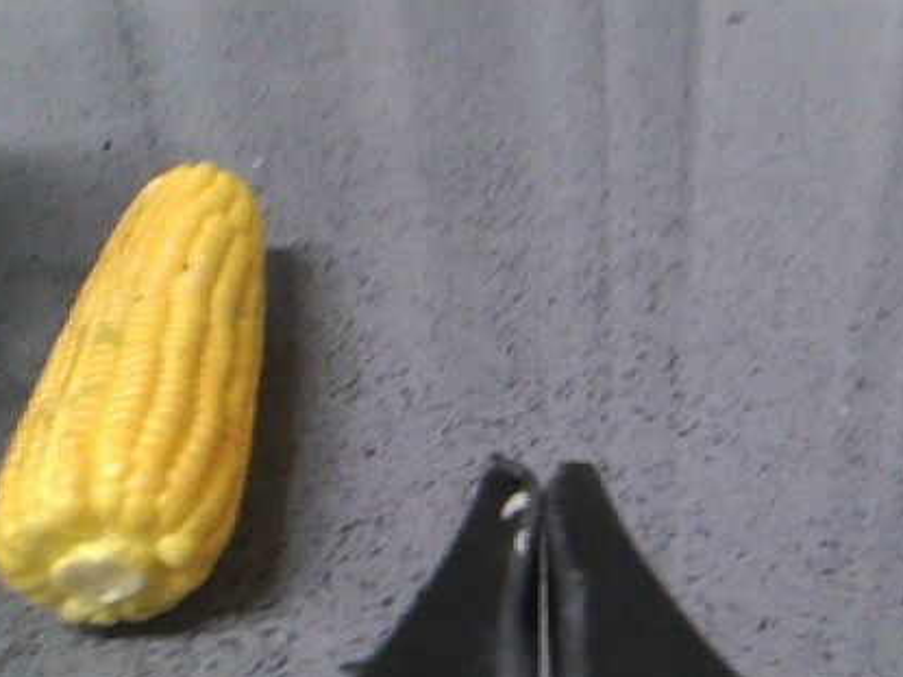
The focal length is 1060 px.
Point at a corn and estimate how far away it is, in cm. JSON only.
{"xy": [122, 477], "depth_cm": 22.0}
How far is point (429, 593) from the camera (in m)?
0.087
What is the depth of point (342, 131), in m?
0.460
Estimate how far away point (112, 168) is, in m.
0.432
